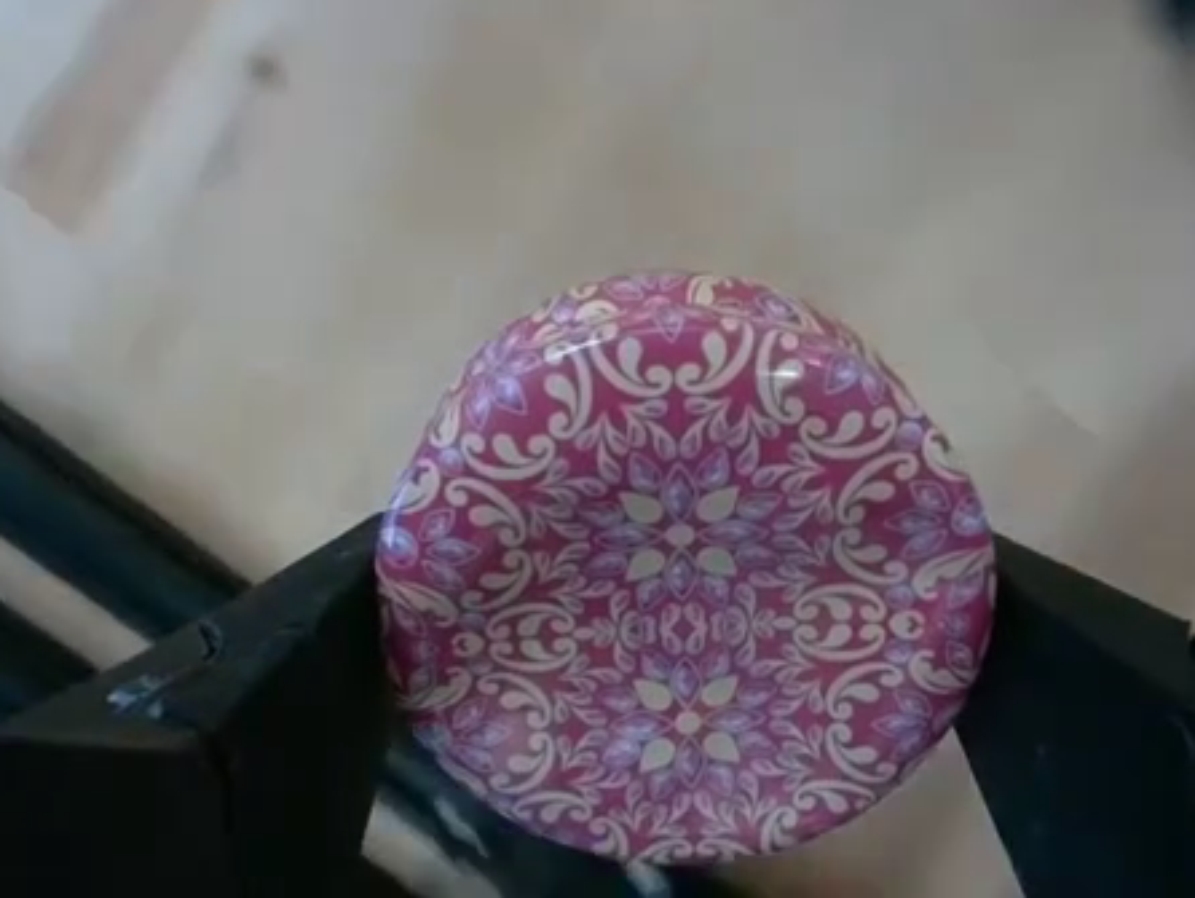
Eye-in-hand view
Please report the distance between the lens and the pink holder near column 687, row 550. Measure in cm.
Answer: About 8.4cm from the camera.
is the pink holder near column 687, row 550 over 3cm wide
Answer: Yes.
